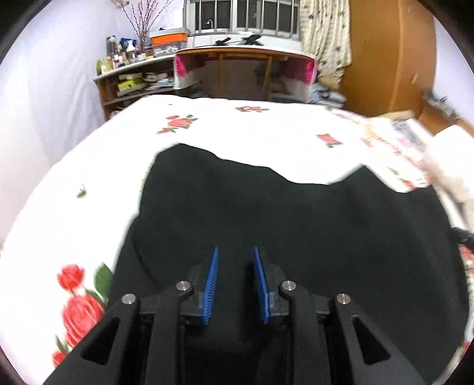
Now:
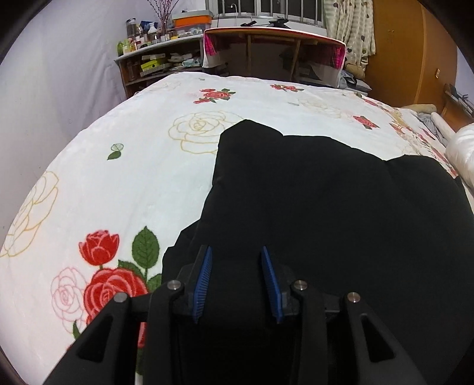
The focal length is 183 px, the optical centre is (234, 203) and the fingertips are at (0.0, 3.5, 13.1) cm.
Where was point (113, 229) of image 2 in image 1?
[80, 264]
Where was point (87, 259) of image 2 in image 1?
[64, 287]
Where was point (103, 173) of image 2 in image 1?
[72, 211]
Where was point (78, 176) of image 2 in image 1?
[51, 213]
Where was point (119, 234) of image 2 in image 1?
[84, 268]
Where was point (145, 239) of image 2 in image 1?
[102, 273]
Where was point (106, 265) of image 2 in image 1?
[77, 293]
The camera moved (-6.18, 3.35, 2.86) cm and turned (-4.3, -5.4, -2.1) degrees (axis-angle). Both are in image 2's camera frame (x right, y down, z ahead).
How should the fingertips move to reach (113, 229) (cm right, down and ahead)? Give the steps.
In image 1: (80, 264)
Lens distortion: too large to triangulate
Depth by eye ~ 17.5 cm
Right of the camera ~ -13.8 cm
Down from the camera ~ 3.1 cm
From the fingertips = (right, down, depth) - fingertips = (-13.8, 3.1, 17.5) - (0.0, 3.5, 13.1) = (-13.8, -0.4, 4.4) cm
Between the fingers? no
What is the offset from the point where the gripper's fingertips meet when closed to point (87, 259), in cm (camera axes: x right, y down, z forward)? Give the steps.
In image 1: (64, 287)
Lens distortion: too large to triangulate
Depth by eye ~ 14.4 cm
Right of the camera ~ -15.9 cm
Down from the camera ~ 6.1 cm
From the fingertips = (right, down, depth) - fingertips = (-15.9, 6.1, 14.4) - (0.0, 3.5, 13.1) = (-15.9, 2.6, 1.3) cm
Between the fingers? no
